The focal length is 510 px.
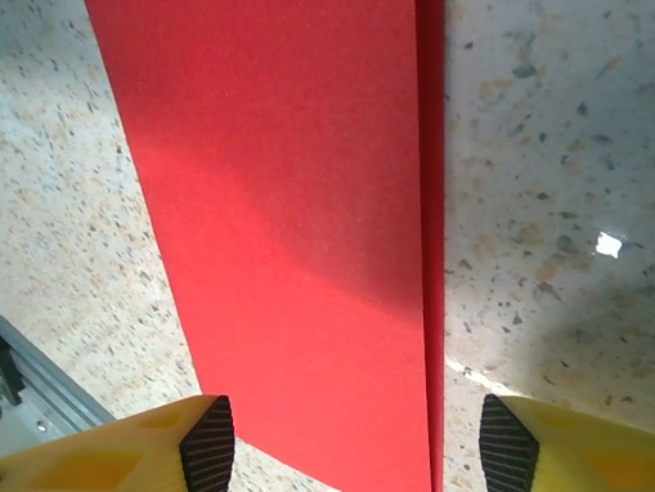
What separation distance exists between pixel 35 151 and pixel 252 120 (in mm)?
122

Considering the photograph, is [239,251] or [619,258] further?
[239,251]

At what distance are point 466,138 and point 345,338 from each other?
6.0 centimetres

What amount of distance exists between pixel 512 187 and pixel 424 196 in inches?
0.64

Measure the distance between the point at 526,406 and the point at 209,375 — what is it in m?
0.124

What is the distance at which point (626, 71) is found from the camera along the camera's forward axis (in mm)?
63

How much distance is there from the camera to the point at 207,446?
81 mm

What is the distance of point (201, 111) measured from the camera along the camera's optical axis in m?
0.118

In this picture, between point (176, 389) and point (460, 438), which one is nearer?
point (460, 438)

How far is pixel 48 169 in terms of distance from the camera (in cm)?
18.9

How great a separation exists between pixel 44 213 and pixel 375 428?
0.535 ft

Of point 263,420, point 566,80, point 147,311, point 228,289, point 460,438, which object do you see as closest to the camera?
point 566,80

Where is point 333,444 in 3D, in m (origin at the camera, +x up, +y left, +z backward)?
(-0.058, -0.002, -0.148)

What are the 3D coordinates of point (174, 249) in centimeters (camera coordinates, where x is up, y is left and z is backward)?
(-0.1, 4.6, -15.5)

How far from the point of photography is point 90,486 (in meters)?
0.072

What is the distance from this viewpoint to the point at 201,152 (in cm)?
12.5

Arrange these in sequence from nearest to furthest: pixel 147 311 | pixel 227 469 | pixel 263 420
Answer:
pixel 227 469, pixel 263 420, pixel 147 311

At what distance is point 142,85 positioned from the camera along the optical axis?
0.418ft

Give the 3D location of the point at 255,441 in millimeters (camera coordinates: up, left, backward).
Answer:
(-69, 25, -180)

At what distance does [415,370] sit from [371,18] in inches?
2.85

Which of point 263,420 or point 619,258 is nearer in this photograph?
point 619,258

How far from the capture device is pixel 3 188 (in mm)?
228

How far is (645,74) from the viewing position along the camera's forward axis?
0.062 meters
